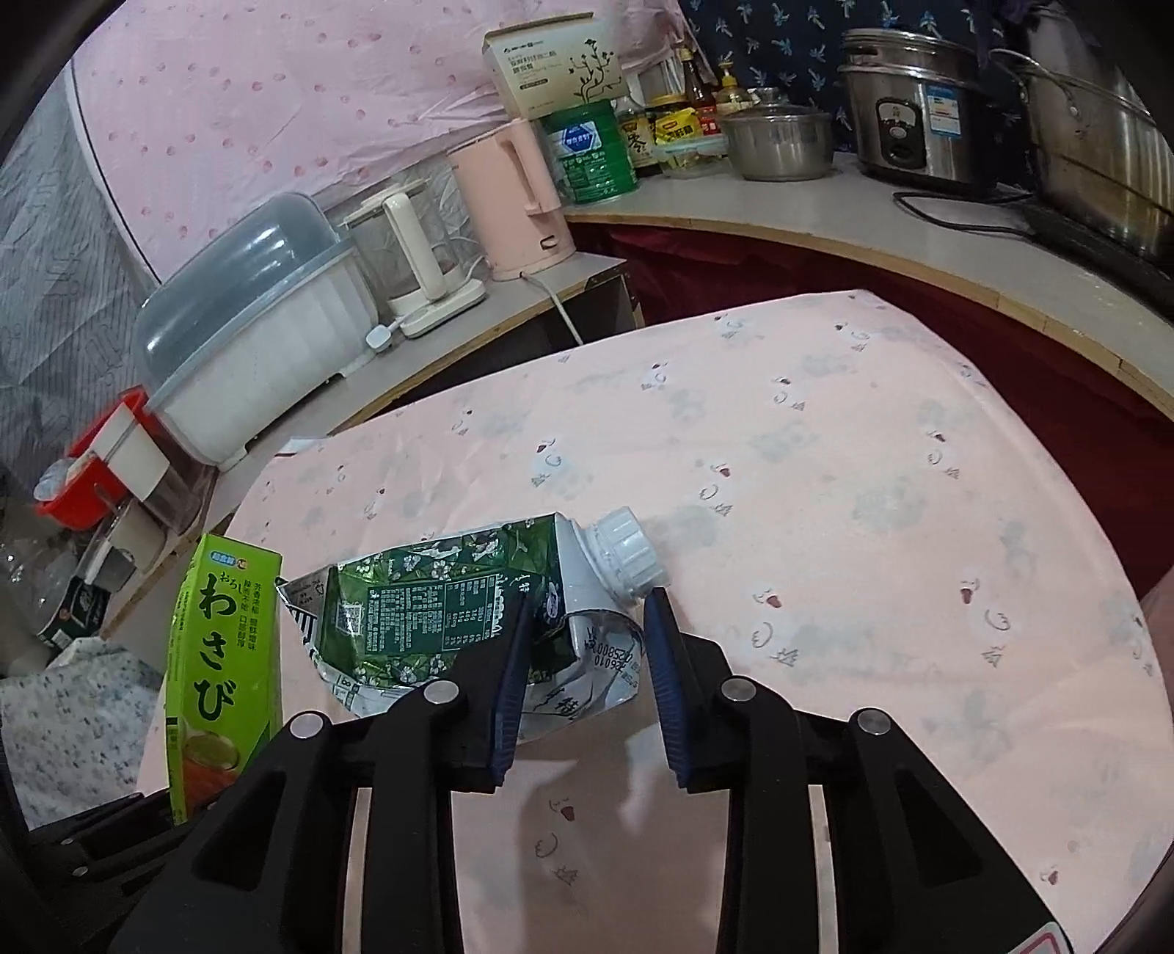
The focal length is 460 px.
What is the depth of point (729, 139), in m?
0.520
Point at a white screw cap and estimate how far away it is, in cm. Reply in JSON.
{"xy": [621, 555], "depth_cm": 11.8}
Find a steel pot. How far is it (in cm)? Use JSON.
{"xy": [776, 144], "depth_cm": 47.3}
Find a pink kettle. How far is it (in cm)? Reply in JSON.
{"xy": [503, 177], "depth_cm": 53.4}
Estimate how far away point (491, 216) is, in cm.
58.7
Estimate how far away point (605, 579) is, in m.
0.116
